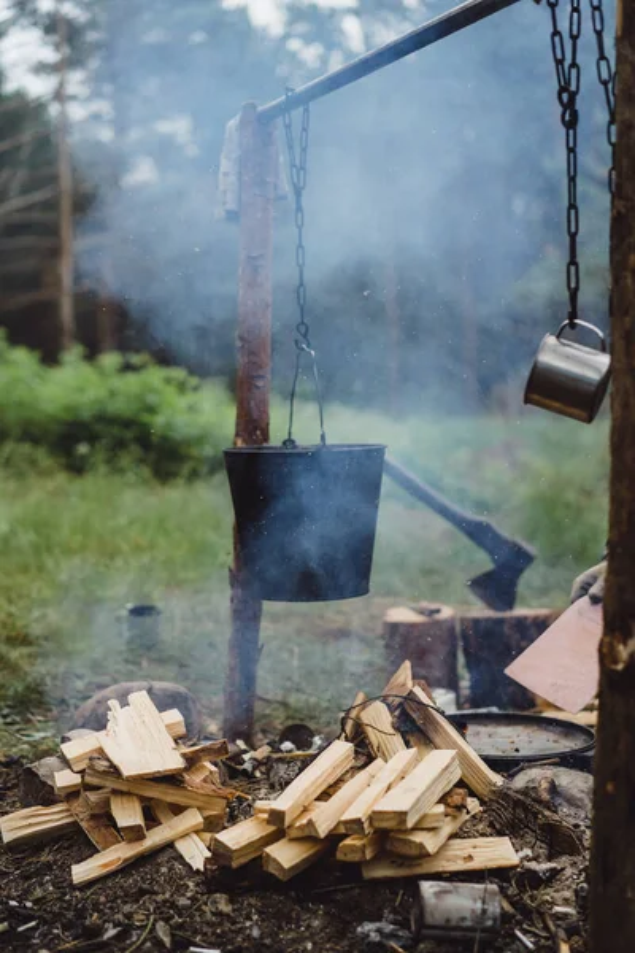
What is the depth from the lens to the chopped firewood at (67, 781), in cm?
369.1
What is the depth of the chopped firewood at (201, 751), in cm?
373.5
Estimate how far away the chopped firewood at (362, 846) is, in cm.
298.2
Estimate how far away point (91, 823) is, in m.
3.559
